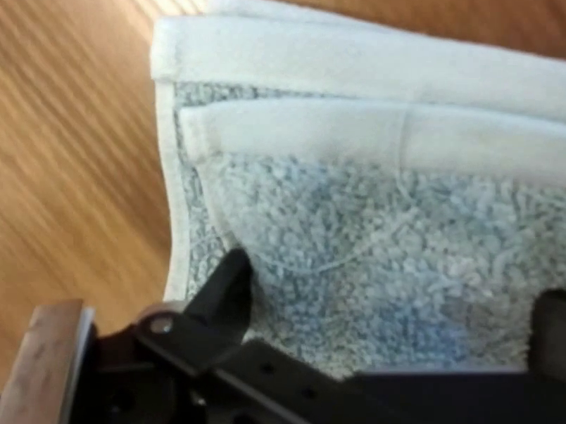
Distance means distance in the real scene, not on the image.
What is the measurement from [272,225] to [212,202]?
19mm

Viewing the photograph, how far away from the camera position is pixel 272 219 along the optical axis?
140mm

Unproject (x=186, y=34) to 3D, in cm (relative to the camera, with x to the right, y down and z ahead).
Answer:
(-2.5, -4.6, 13.3)

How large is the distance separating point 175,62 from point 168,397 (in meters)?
0.08

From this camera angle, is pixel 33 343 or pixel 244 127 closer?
pixel 33 343

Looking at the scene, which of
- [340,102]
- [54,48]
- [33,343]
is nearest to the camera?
[33,343]

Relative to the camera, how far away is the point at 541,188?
0.388 feet

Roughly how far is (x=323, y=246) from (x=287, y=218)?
12 mm

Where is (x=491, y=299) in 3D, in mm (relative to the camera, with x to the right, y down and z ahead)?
(54, 23, 132)

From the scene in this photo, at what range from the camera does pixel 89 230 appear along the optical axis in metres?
0.17

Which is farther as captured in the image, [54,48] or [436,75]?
[54,48]

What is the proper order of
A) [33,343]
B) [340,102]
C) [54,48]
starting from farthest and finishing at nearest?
[54,48] > [340,102] > [33,343]

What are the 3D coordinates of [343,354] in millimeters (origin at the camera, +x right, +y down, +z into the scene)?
(18, 42, 151)

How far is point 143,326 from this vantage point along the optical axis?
110mm

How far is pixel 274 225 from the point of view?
14.0 cm

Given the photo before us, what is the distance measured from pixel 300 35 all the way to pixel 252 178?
0.129 ft

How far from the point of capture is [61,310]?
0.11m

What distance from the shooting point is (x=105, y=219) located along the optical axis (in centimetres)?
17.0

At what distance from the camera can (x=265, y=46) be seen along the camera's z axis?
12.8 cm

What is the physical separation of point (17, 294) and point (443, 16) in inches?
6.77

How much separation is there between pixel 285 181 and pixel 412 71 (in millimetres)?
42

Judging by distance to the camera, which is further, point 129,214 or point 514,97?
point 129,214

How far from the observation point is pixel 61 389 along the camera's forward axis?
9.1 centimetres
